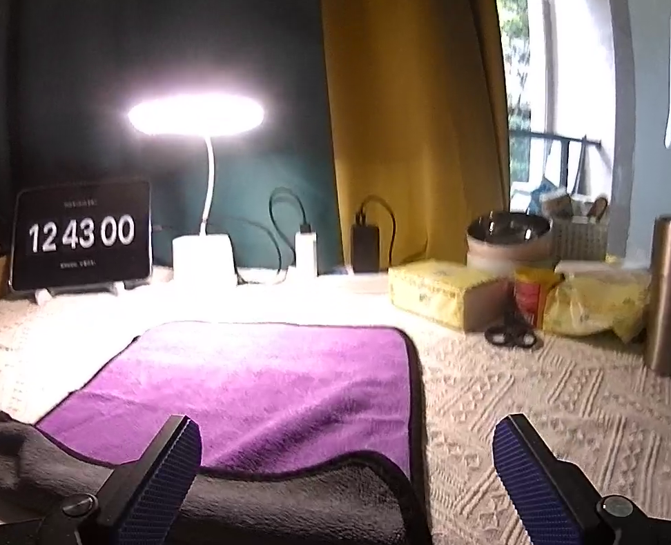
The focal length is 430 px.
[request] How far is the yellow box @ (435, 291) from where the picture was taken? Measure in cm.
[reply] Roughly 47.7 cm
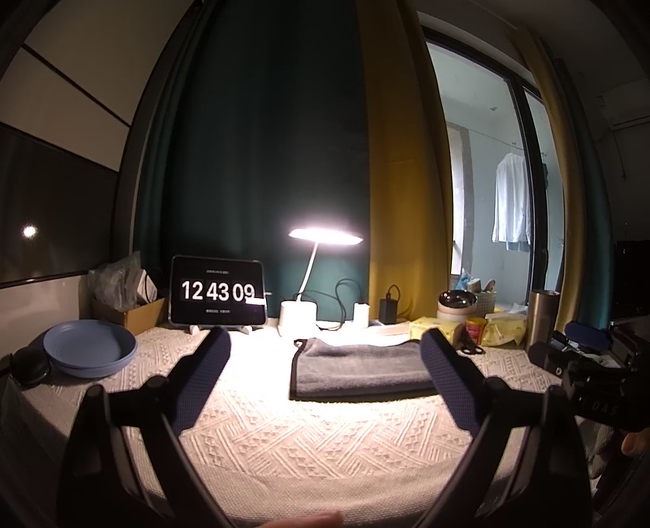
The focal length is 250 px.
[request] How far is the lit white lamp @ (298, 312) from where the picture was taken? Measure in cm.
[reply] Roughly 62.5 cm
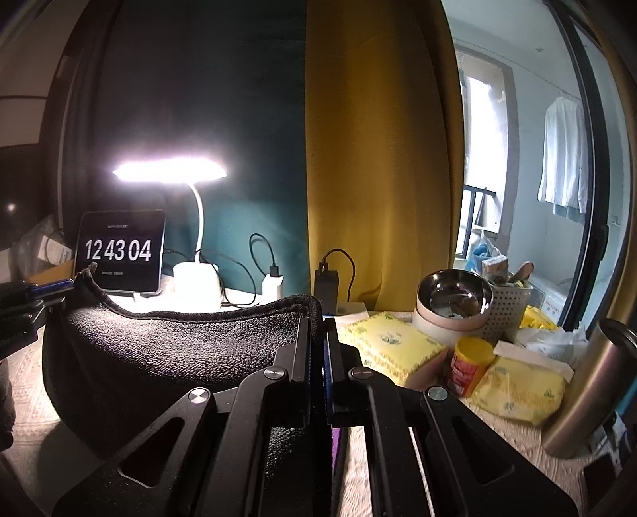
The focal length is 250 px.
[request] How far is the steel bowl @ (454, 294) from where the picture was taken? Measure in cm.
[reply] Roughly 32.6 cm
